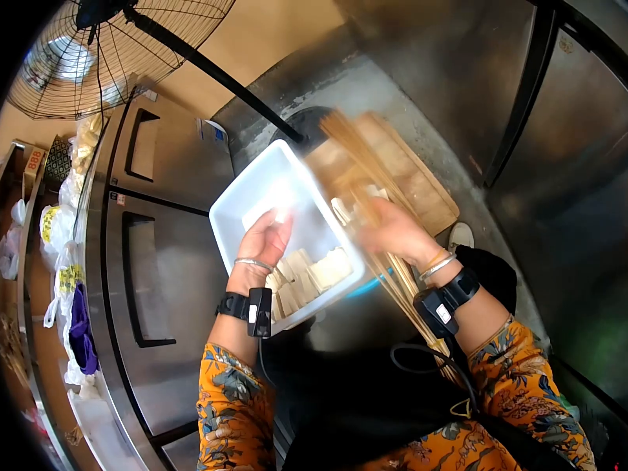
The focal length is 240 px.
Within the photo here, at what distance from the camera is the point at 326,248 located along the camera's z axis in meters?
0.531

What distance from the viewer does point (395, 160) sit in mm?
479

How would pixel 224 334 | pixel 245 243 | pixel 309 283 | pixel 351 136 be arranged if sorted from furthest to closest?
pixel 351 136
pixel 309 283
pixel 245 243
pixel 224 334

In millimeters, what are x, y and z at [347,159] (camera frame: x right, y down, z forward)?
(75, -177, 538)

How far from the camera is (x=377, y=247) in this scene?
34.5cm

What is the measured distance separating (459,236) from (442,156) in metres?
0.336

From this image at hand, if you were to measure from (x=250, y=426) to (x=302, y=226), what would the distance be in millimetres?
411

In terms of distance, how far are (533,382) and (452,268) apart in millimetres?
183

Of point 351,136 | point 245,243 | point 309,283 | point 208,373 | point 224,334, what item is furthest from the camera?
point 351,136

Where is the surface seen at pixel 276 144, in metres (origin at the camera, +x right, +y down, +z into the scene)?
(-0.088, -0.204, 0.518)

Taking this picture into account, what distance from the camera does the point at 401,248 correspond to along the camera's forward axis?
0.301m

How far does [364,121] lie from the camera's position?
52.6 centimetres

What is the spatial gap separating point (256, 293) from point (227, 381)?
0.134m

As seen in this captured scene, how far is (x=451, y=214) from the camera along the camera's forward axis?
1.379 feet

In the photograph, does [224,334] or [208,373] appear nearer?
[208,373]

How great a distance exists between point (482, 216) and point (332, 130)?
0.587m

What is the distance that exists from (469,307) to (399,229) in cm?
13.9

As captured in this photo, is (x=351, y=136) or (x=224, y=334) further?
(x=351, y=136)

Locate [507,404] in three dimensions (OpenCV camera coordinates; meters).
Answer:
(0.196, 0.181, 0.143)

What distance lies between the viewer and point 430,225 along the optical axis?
43.1 centimetres

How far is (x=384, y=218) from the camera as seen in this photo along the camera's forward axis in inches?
12.74

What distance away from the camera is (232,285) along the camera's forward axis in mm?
349
